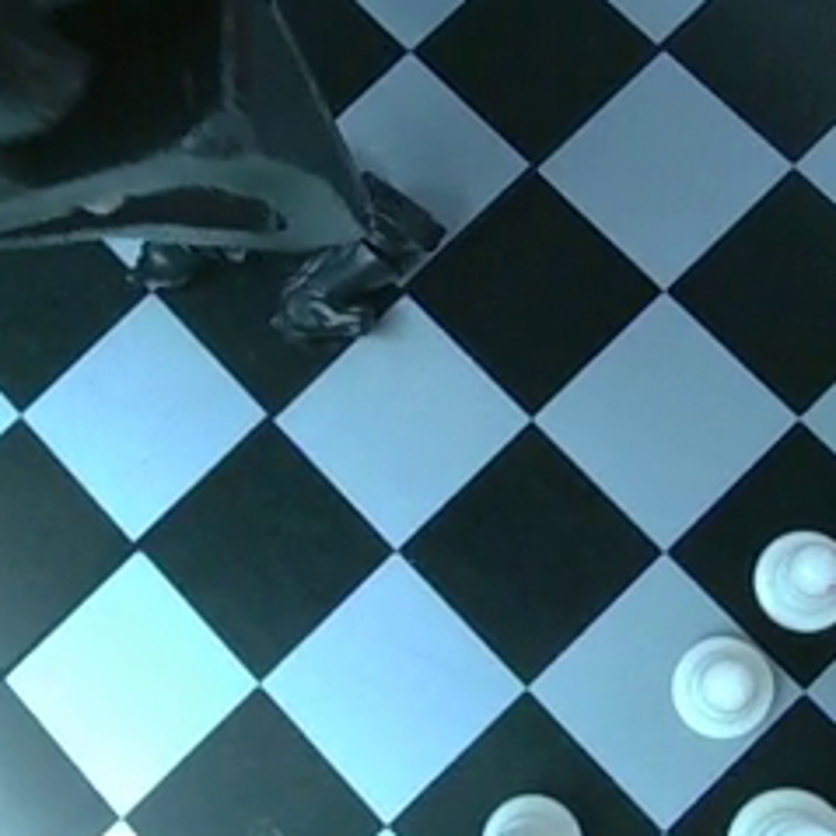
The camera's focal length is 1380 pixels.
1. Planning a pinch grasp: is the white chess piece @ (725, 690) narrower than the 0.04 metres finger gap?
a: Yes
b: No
a
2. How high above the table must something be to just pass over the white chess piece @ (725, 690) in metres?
0.02 metres.
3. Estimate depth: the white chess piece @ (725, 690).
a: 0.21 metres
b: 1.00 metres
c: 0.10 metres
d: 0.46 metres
a
